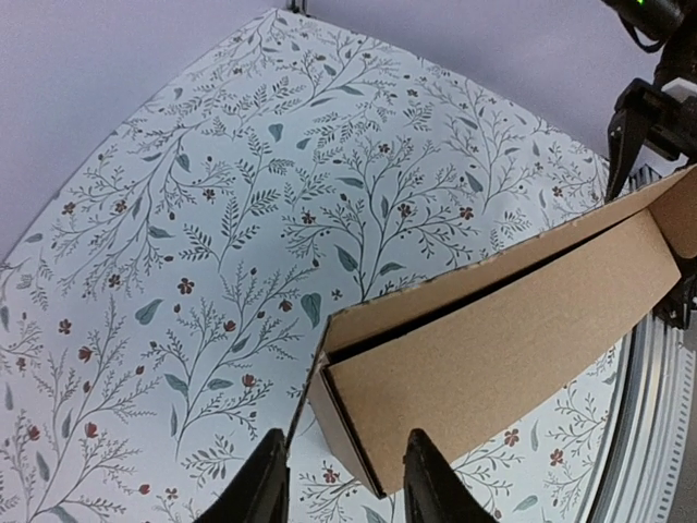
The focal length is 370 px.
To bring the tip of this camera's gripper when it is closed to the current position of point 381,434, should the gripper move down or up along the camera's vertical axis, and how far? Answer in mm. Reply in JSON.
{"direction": "down", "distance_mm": 19}

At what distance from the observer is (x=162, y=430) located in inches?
10.88

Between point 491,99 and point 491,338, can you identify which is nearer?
point 491,338

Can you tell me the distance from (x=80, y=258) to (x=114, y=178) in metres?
0.108

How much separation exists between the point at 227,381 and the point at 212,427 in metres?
0.044

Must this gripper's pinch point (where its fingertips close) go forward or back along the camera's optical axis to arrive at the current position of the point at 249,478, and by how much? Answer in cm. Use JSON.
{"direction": "back", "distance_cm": 2.5}

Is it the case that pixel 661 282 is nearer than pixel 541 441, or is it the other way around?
pixel 661 282

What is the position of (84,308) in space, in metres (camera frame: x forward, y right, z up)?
(0.311, -0.265, -0.054)

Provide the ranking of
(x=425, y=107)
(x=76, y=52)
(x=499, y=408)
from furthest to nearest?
(x=425, y=107), (x=76, y=52), (x=499, y=408)

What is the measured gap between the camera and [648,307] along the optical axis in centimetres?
18.1

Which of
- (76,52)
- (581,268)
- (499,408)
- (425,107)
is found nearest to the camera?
(499,408)

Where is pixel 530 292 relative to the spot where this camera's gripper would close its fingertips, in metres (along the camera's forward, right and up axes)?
(0.078, 0.093, 0.034)

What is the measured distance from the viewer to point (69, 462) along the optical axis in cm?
24.5

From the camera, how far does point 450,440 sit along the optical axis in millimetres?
139

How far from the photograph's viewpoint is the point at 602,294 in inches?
6.98

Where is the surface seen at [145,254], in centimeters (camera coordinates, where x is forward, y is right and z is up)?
(34.5, -20.6, 0.1)

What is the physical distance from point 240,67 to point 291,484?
1.729 ft

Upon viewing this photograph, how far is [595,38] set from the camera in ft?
1.349

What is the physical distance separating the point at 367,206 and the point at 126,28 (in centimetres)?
36.7

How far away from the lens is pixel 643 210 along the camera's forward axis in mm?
213

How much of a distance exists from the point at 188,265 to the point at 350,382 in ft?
0.852

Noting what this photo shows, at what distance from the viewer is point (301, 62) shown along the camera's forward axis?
1.642ft

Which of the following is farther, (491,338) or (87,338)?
(87,338)

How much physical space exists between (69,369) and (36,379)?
4.5 centimetres

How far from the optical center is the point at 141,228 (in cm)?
35.7

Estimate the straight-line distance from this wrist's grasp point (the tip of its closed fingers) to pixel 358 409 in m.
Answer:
0.048

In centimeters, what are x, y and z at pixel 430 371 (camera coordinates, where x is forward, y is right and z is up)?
(15.0, 3.6, -4.9)
